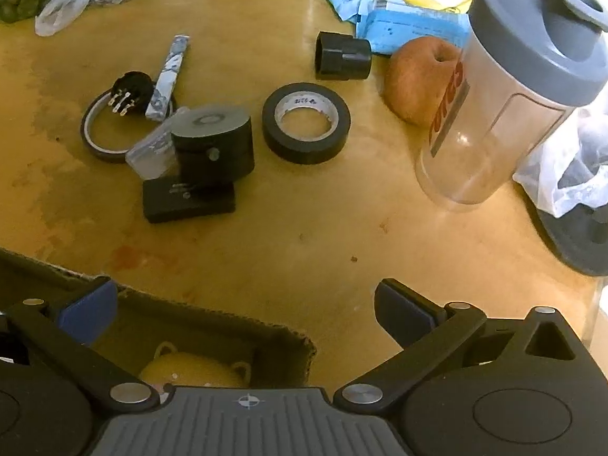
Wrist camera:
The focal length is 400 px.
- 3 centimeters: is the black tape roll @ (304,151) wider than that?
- Yes
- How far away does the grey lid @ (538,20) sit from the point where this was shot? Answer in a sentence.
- Its depth is about 13.8 centimeters.
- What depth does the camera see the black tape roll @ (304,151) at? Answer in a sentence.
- The black tape roll @ (304,151) sits about 30.1 centimeters away.
